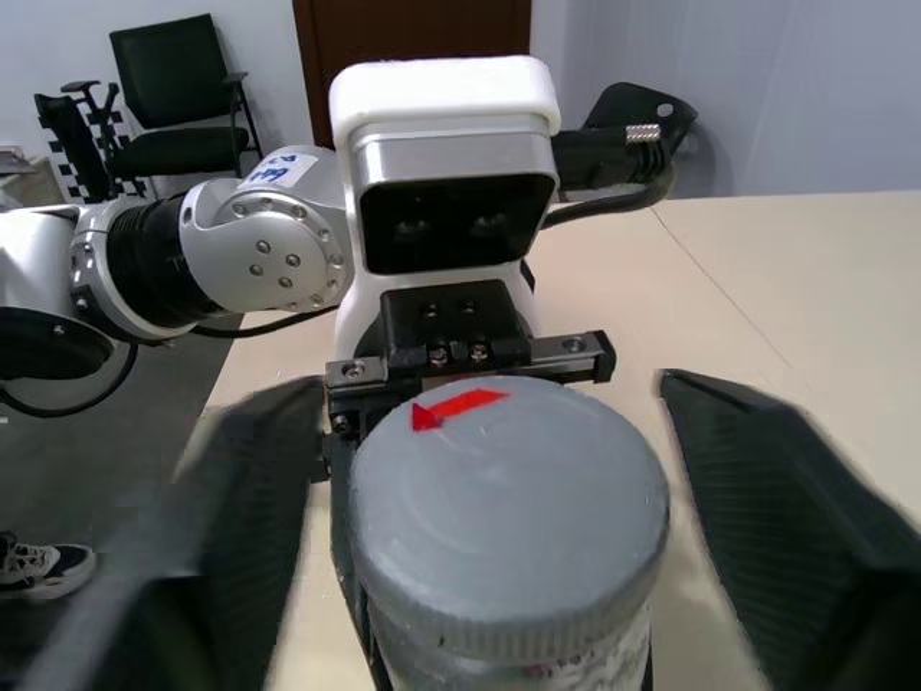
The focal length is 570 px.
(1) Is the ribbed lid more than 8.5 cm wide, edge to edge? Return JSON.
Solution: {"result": false}
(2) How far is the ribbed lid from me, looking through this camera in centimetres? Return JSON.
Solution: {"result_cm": 6.9}
